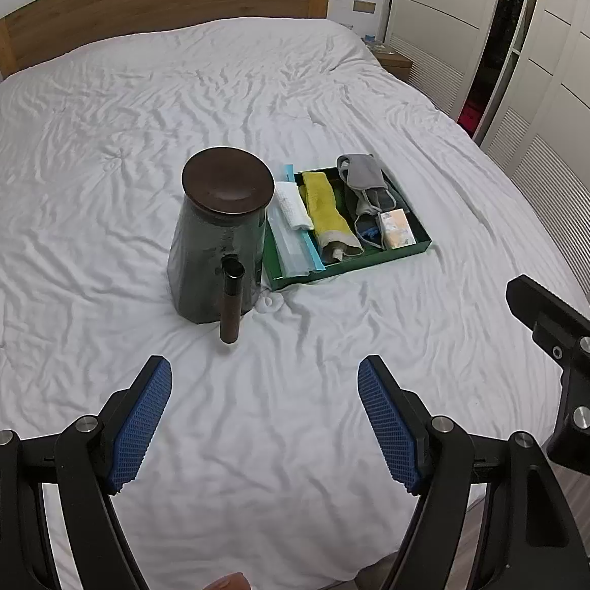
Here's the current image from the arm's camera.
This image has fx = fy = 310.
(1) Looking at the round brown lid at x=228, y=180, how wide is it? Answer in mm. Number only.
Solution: 85
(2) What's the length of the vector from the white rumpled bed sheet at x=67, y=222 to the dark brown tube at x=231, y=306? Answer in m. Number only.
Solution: 0.430
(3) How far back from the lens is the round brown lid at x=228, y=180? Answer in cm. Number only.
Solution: 27.8
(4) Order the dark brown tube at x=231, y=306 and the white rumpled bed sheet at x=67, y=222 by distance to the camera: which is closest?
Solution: dark brown tube
